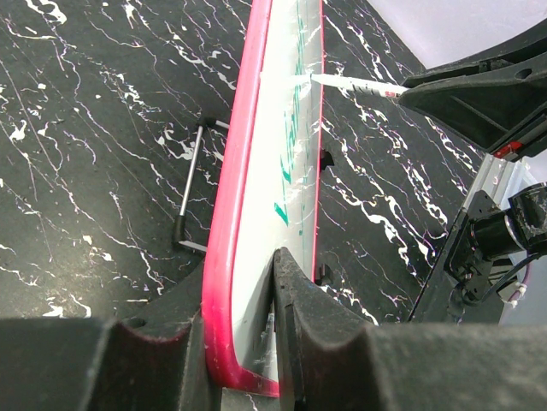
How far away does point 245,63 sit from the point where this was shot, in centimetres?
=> Estimated at 10.5 cm.
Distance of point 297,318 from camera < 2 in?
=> no
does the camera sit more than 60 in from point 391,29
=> no
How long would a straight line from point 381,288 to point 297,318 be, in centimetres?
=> 39.5 cm
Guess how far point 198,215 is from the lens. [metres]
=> That's 0.360 m.
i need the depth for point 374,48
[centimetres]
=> Roughly 64.5 cm.
